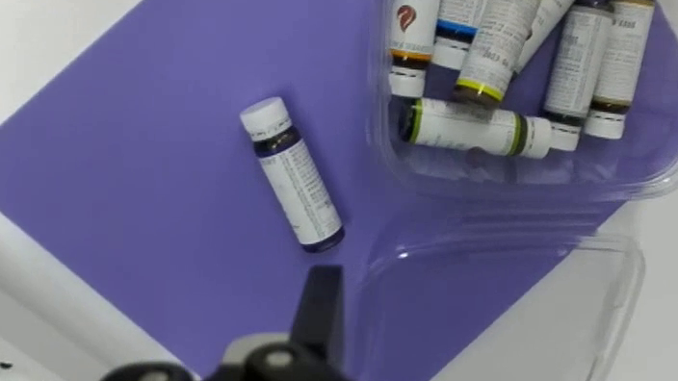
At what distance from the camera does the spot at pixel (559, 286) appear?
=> approx. 42.4 cm
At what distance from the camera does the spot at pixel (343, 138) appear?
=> approx. 36.9 cm
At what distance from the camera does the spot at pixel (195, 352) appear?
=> approx. 38.3 cm
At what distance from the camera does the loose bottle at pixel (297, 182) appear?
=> approx. 34.4 cm
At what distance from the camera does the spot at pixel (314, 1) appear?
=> approx. 34.9 cm
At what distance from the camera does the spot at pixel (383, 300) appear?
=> approx. 39.9 cm
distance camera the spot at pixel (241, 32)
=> approx. 34.6 cm
